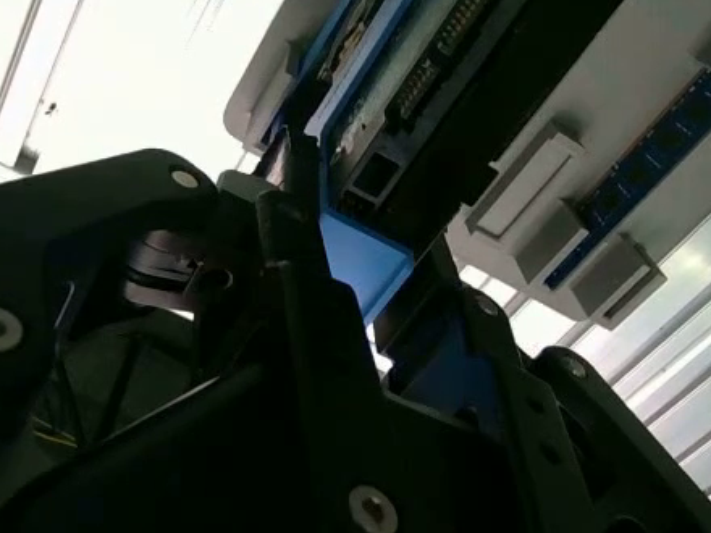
Operator: If you measured from the camera, would the spot at (215, 267) or the spot at (338, 485) be closer?
Robot: spot at (338, 485)
Operator: Estimate the distance from the camera to the spot at (401, 483). Answer in centimeters. Leave out the unit.
Robot: 7.0
Operator: Let me know the depth of the spot at (112, 223). Answer in centimeters. Leave out the unit.
Robot: 8.9
